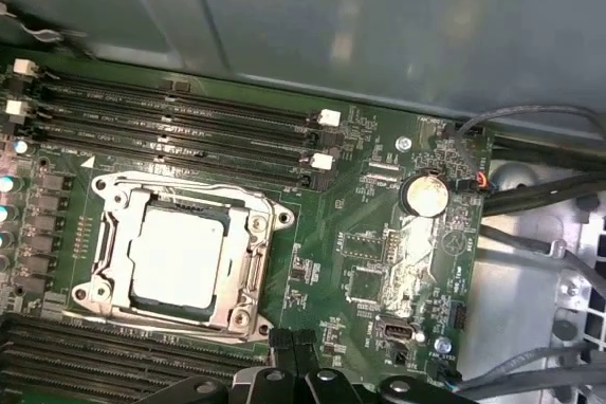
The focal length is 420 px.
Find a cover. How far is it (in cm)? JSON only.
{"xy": [245, 277], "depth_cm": 20.3}
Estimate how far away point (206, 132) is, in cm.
21.0
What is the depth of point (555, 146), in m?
0.219
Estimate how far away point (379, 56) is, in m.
0.152
